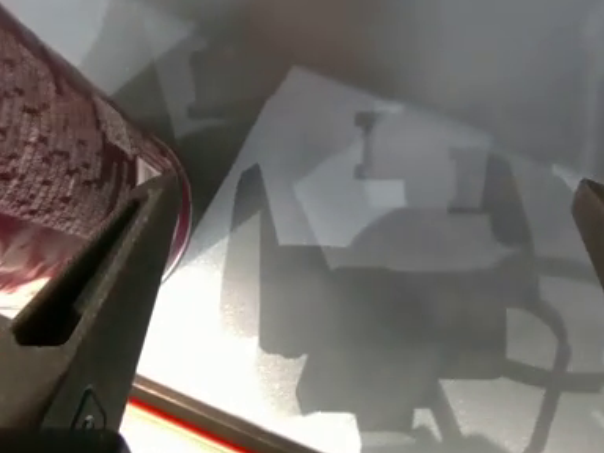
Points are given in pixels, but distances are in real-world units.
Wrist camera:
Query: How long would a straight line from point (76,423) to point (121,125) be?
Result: 9.4 centimeters
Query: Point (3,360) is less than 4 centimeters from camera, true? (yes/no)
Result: No
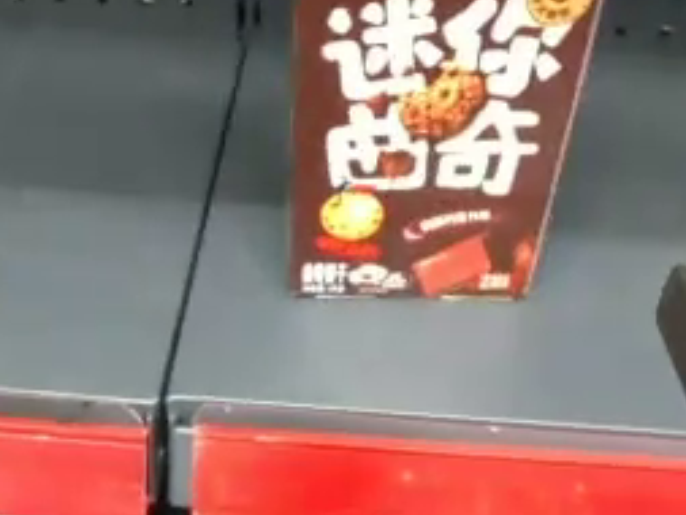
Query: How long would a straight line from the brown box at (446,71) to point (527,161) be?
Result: 4.3 centimeters
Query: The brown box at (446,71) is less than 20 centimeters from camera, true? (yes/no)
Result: No
